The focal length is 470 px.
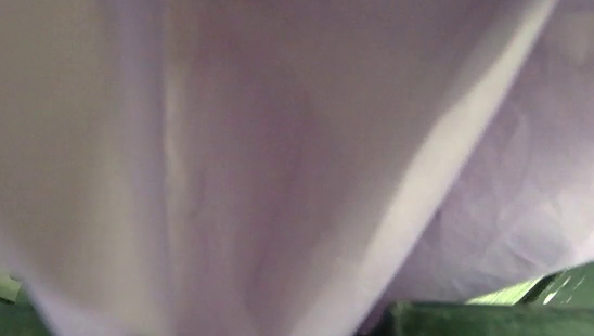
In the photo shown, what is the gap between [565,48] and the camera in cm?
9.4

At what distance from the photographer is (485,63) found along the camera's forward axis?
0.089 metres

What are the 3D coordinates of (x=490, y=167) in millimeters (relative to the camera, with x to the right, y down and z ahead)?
(35, 0, 83)

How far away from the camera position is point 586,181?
83 millimetres

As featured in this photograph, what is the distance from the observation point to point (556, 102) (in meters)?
0.088

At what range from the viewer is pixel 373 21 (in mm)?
96

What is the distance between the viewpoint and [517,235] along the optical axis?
0.079 metres

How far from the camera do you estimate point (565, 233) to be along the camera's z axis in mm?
81

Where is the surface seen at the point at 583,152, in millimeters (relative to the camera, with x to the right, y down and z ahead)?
(52, -3, 84)

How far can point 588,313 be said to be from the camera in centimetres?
3.4

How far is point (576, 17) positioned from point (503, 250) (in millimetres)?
54

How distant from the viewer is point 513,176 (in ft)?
0.270

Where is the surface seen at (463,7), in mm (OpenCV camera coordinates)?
(34, -33, 94)
